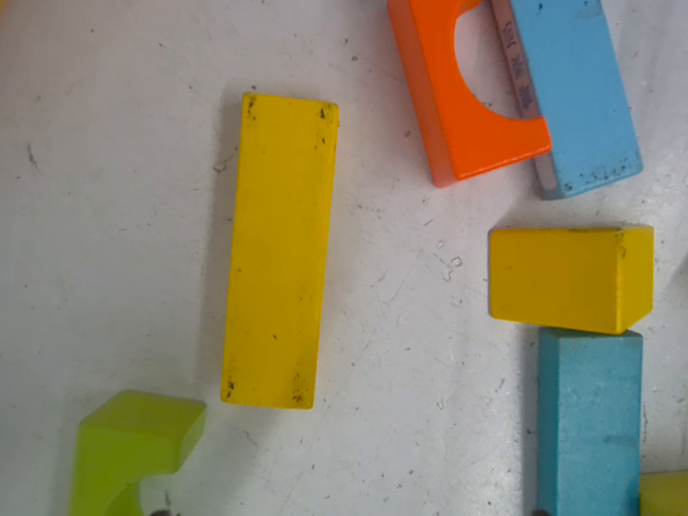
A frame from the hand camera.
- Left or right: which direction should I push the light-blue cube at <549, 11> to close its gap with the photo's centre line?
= left
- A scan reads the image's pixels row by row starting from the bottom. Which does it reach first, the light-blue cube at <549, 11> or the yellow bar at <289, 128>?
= the yellow bar
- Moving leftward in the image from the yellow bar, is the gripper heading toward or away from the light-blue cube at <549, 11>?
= away from
